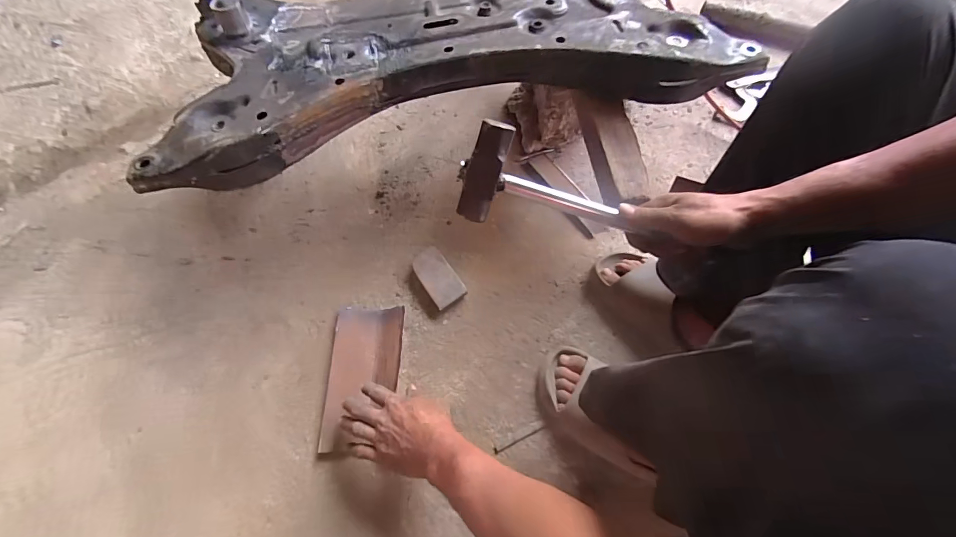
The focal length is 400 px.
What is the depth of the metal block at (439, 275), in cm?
69.2
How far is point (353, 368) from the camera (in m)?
0.605
